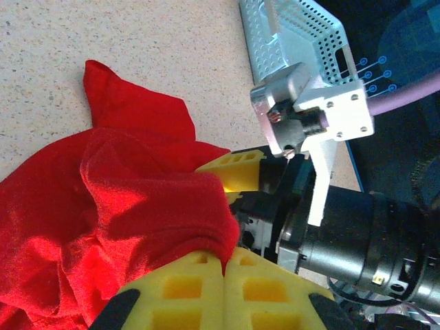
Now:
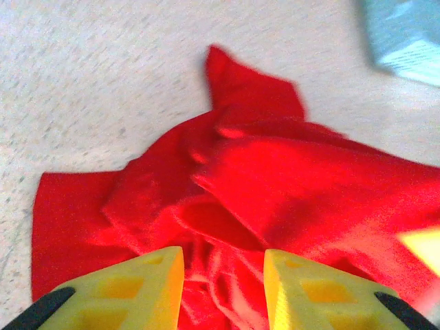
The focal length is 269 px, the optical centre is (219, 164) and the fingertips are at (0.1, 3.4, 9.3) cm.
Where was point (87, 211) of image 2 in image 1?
out of view
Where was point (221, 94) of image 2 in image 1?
[101, 112]
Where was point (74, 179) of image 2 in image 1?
out of view
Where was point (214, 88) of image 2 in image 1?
[93, 106]
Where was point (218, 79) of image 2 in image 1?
[97, 97]
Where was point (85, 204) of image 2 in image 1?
out of view
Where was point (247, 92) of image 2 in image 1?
[132, 110]
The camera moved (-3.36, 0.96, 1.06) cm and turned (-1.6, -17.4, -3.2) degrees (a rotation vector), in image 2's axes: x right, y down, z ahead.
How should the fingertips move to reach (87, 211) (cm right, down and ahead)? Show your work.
Match in image 1: out of view, so can't triangulate
Depth by eye: about 23.3 cm
Right of the camera: about -11.6 cm
Down from the camera: about 4.1 cm
From the fingertips = (right, down, depth) - fingertips = (-11.6, 4.1, 23.3) - (0.1, 3.4, 9.3) = (-11.7, 0.7, 14.0) cm
Would the fingertips close on that exact spot? no
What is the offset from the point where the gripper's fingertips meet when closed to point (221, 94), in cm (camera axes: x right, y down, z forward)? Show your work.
Match in image 1: (101, 112)
Lens distortion: small
With the camera's turn undone = (101, 112) rotated by (1.6, 17.4, 3.2) degrees = (192, 105)
Parallax in x = 192 - 221 = -29 px
Pixels from centre = 192 - 219 = -27 px
Depth = (focal length * move right - pixels from centre * move ahead) / parallax = (269 * (-3.36) - (-27) * 1.06) / (-29) = (-903.84 - (-28.62)) / (-29) = -875.22 / (-29) = 30.2 cm
Right of the camera = (x - centre x) * depth / focal length = (221 - 219) * 30.2 / 269 = 0.2 cm
Down from the camera = (y - centre y) * depth / focal length = (94 - 164) * 30.2 / 269 = -7.9 cm
From the fingertips = (right, down, depth) - fingertips = (0.2, -7.9, 30.2) - (0.1, 3.4, 9.3) = (0.1, -11.3, 20.9) cm
Would the fingertips close on that exact spot? no
